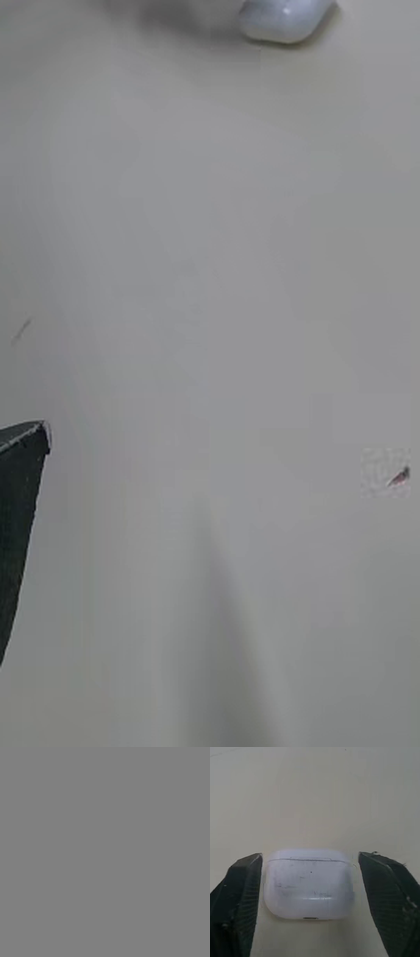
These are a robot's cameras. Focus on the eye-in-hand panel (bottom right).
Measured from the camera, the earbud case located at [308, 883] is 10.2 centimetres away.
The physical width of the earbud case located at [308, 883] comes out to 4.7 centimetres.
